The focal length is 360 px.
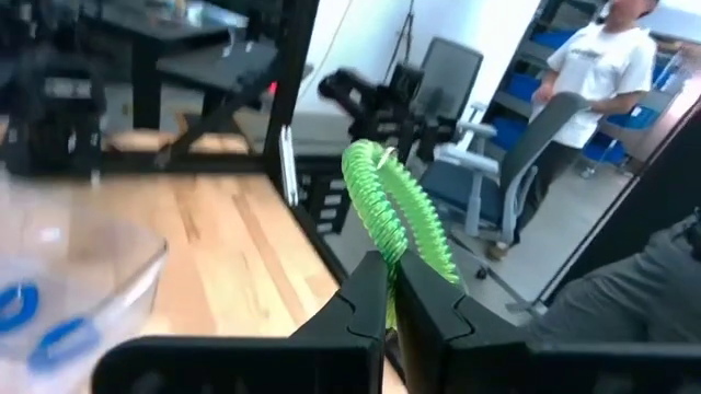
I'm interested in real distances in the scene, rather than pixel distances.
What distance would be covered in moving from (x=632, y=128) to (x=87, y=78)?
163.69 inches

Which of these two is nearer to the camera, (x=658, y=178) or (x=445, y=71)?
(x=658, y=178)

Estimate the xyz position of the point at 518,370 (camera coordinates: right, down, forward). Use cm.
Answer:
(1.7, 1.7, 3.5)

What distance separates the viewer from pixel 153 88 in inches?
39.58

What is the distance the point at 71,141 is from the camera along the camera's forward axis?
0.551 m

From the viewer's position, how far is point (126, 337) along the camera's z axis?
379mm

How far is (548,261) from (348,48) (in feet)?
7.760

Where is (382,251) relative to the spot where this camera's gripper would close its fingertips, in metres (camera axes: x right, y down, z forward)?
(-0.002, -0.005, -0.012)

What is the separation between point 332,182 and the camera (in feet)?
2.804

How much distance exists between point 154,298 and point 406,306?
0.444 m

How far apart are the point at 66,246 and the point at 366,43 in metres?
3.099

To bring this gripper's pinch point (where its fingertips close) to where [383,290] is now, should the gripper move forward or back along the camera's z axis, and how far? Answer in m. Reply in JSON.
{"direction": "back", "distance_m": 0.035}

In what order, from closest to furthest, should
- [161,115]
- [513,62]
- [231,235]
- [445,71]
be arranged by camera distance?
[231,235] < [161,115] < [445,71] < [513,62]

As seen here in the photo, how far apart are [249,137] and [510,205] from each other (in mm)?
1232

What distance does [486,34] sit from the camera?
291.0cm

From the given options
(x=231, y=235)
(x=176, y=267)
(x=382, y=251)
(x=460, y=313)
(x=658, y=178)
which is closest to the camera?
(x=460, y=313)

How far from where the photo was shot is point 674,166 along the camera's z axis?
1.397m

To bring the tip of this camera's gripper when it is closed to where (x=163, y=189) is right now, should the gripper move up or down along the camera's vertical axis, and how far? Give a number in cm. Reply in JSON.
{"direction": "up", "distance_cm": 3.8}

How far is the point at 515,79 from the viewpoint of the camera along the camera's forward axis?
3.246m

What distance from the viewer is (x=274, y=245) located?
0.583 m

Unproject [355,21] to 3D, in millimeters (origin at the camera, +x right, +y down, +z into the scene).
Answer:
(15, -1551, 3049)

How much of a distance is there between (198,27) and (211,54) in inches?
3.31

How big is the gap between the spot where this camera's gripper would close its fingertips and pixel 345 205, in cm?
79.9

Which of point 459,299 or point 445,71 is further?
point 445,71

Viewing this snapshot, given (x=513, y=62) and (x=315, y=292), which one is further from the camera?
(x=513, y=62)

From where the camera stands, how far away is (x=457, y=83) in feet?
8.230

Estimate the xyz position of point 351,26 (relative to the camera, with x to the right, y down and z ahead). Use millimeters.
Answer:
(-23, -1512, 3067)
